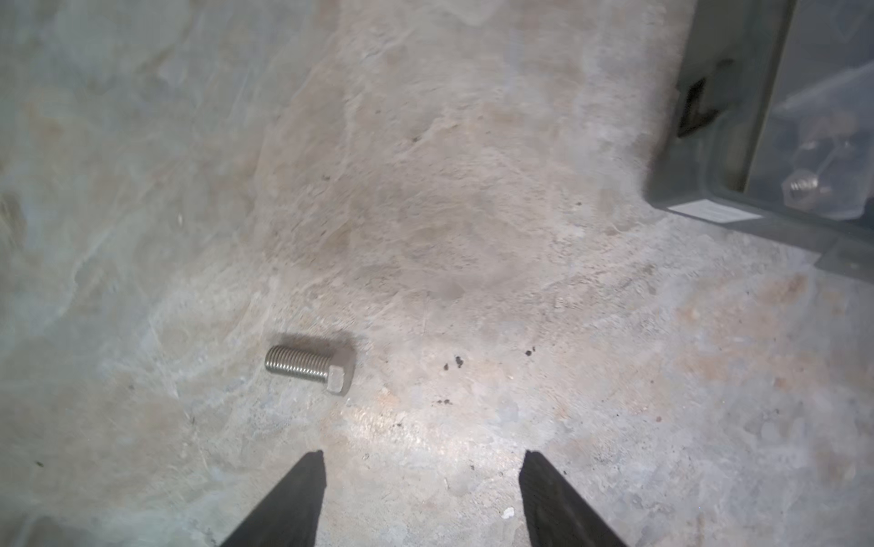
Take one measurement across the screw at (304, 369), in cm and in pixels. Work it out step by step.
Physical span ≈ 5.1 cm
Edges: (266, 368), (353, 371)
Apparent span = sqrt((353 - 266)^2 + (371 - 368)^2) = 87 px
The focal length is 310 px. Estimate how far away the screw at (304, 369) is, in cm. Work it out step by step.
Depth = focal length * physical span / apparent span = 310 * 5.1 / 87 = 18.2 cm
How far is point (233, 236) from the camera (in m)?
0.188
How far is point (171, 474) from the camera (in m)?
0.194
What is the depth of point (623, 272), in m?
0.200
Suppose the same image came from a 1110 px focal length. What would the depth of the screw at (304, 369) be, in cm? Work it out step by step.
Depth = focal length * physical span / apparent span = 1110 * 5.1 / 87 = 65.1 cm
